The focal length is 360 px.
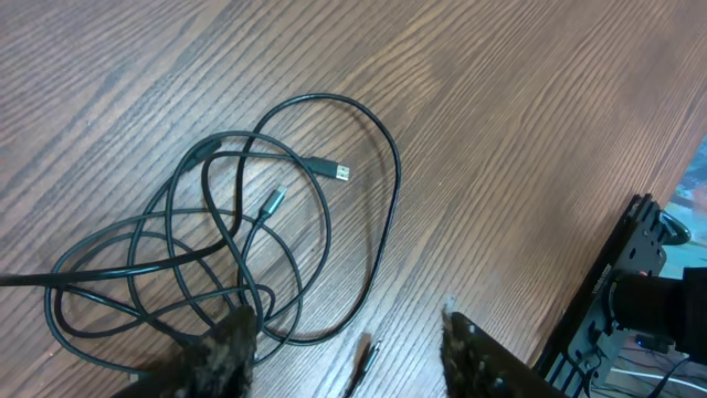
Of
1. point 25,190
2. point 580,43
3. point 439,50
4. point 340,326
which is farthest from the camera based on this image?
point 580,43

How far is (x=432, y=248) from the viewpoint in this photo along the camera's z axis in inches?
14.37

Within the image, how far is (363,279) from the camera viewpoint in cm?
33.6

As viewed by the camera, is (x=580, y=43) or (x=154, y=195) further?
(x=580, y=43)

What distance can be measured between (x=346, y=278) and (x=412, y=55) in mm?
235

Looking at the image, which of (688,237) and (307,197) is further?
(688,237)

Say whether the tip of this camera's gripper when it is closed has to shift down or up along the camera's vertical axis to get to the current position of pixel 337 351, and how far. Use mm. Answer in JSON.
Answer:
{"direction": "down", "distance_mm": 102}

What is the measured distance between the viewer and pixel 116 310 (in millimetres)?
262

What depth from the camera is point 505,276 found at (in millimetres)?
397

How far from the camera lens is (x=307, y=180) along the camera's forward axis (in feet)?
1.056

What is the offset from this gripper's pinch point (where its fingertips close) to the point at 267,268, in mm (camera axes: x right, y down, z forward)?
(-73, 24, 209)

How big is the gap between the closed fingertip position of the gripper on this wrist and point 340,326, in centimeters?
24.2

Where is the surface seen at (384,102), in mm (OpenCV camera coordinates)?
(30, -96, 356)

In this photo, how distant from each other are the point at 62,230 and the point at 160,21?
177 millimetres

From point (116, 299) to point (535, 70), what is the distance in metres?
0.490

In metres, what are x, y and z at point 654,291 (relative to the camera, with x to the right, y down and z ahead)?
(0.300, 0.092, 0.355)

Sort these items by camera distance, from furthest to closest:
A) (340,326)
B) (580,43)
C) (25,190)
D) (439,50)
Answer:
(580,43), (439,50), (340,326), (25,190)

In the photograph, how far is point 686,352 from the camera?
31.7cm

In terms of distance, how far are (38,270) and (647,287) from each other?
53.5 cm

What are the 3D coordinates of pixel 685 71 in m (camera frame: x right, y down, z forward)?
(0.516, -0.200, 0.555)

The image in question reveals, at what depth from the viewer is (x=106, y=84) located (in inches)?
10.62

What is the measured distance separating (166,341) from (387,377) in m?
0.196

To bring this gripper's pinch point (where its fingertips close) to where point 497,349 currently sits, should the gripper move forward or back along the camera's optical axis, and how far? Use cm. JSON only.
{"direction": "back", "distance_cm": 2.4}

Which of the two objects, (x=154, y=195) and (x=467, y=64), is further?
(x=467, y=64)

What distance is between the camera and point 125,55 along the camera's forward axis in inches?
10.85

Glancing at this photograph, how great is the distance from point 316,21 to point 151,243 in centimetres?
24.2

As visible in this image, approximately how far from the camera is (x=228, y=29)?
0.305m
